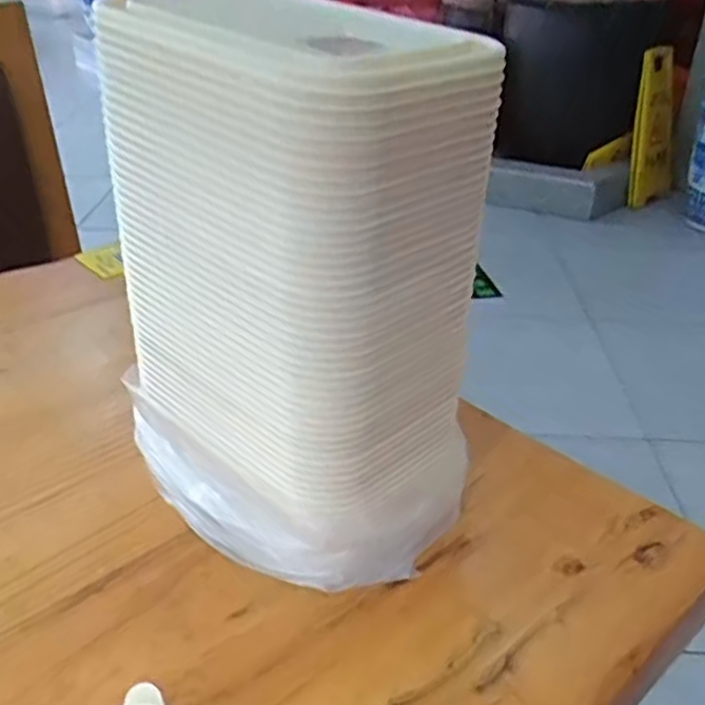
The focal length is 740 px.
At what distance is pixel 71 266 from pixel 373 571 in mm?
547

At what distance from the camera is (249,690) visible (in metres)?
0.370

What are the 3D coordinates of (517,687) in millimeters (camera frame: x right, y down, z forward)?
(85, 173, 377)

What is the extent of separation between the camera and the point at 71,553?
1.481 feet

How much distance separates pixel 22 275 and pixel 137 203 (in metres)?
0.419

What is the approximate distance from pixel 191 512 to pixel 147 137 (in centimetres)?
22.8

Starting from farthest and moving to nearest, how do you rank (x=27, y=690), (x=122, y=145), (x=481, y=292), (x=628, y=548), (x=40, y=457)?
(x=481, y=292) > (x=40, y=457) > (x=628, y=548) > (x=122, y=145) > (x=27, y=690)

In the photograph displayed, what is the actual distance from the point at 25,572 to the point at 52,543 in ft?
0.082

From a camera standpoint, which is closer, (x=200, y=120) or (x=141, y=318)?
(x=200, y=120)

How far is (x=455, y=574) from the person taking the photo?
43.8 centimetres

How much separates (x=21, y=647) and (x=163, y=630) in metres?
0.073

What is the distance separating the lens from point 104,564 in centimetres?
44.5

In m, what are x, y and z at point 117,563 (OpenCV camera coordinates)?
(-0.142, 0.128, 0.445)

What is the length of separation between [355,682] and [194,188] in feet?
0.908

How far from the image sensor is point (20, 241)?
1242mm

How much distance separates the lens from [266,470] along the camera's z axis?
16.58 inches

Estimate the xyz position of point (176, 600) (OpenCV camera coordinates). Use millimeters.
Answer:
(-101, 143, 423)

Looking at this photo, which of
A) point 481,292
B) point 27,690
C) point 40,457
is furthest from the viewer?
point 481,292

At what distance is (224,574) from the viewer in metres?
0.438

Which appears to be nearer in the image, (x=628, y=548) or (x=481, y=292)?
(x=628, y=548)

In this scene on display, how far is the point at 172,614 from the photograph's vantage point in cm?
41.4

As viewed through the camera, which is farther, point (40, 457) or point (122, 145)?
point (40, 457)

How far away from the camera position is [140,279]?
459 millimetres
